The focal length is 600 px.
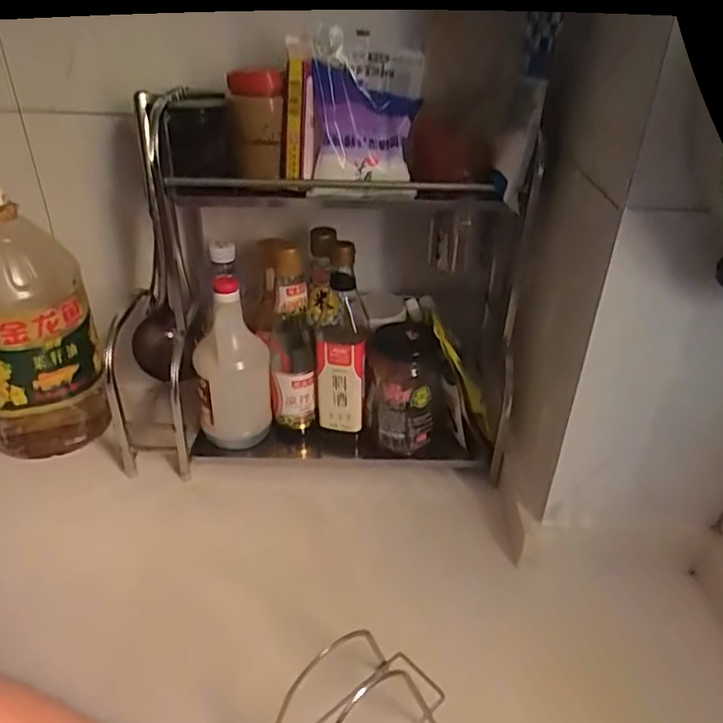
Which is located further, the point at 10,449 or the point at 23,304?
the point at 10,449

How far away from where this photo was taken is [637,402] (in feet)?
1.805

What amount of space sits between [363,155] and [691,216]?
0.306 meters

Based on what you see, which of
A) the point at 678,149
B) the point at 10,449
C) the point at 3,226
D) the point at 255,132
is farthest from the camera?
the point at 10,449

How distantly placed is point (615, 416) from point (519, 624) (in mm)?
249

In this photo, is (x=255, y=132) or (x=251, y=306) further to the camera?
(x=251, y=306)

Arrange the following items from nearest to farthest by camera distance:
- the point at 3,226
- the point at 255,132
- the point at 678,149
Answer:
the point at 678,149 → the point at 255,132 → the point at 3,226

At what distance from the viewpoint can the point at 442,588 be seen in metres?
0.644

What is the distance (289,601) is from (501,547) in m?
0.246

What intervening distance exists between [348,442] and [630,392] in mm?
354

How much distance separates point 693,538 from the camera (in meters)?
0.631

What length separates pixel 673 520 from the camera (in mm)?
624

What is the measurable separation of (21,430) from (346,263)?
457 millimetres

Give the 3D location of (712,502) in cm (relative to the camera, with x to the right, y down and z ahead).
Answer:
(35.9, 14.5, 61.0)

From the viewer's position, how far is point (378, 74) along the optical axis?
584mm

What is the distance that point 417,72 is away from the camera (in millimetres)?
583

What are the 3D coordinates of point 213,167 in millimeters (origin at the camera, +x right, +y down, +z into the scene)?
(-152, -199, 613)

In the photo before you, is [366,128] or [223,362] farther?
[223,362]

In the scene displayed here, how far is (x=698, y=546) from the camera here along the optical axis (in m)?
0.631

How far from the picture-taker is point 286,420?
766 millimetres

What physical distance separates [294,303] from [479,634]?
41.5 cm

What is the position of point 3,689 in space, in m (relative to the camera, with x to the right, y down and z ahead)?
(-0.167, 0.153, 0.278)

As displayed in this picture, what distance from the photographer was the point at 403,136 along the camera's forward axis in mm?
606
